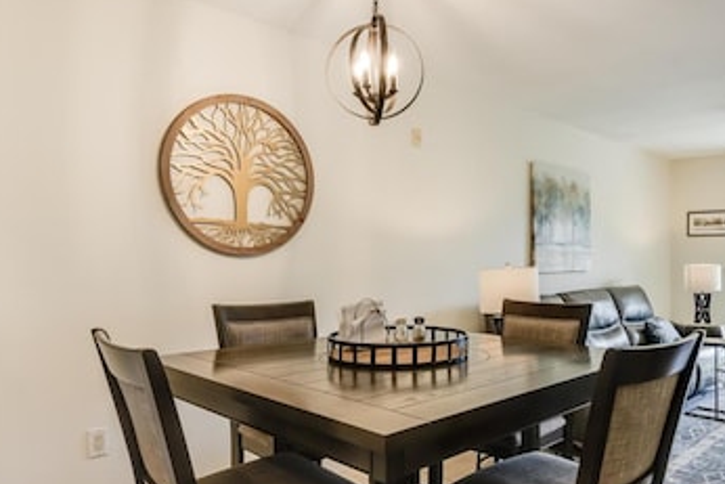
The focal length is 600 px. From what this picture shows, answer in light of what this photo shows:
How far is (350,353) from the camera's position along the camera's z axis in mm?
1896

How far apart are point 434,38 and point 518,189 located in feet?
5.69

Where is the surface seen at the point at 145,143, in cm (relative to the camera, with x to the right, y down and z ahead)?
(-92, -43, 289)

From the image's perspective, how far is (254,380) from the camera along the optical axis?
172 cm

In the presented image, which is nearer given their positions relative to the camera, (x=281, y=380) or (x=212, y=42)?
(x=281, y=380)

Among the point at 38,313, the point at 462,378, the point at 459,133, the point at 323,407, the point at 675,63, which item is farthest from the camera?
the point at 459,133

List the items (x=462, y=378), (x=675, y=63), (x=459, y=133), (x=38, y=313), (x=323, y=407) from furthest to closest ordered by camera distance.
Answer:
(x=459, y=133)
(x=675, y=63)
(x=38, y=313)
(x=462, y=378)
(x=323, y=407)

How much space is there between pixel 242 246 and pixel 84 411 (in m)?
0.96

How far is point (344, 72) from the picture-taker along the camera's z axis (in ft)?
11.7

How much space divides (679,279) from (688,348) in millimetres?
5881

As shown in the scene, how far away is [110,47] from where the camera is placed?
2819 millimetres

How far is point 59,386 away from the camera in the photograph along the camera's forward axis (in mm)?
2692

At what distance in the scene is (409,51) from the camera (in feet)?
11.5

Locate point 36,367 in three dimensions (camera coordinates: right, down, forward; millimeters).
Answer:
(-1252, 502, 2646)

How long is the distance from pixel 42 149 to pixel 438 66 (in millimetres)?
2145

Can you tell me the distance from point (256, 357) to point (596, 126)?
4097 mm

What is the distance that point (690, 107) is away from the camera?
432cm

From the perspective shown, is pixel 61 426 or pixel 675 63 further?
pixel 675 63

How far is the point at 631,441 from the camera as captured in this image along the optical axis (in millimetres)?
1296

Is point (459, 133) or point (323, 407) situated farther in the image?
point (459, 133)

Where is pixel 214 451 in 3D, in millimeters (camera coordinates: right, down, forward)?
(-686, 1021, 3076)

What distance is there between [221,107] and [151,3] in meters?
0.52

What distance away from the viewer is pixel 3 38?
2.61m
